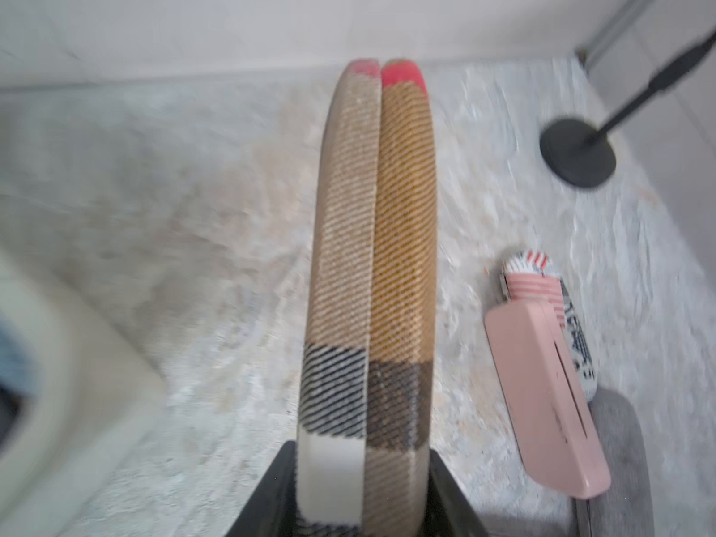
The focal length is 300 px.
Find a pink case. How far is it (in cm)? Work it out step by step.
Pixel: (544, 399)
Edges: (509, 413), (581, 389)
Size in pixels = √((581 − 509)² + (413 − 389)²) = 76 px
True size ≈ 6.8 cm
Distance from the camera = focal length × true size ÷ size in pixels = 300 × 6.8 ÷ 76 = 26.8 cm
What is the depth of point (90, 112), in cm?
32.5
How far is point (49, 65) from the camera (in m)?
0.334
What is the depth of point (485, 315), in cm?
32.9
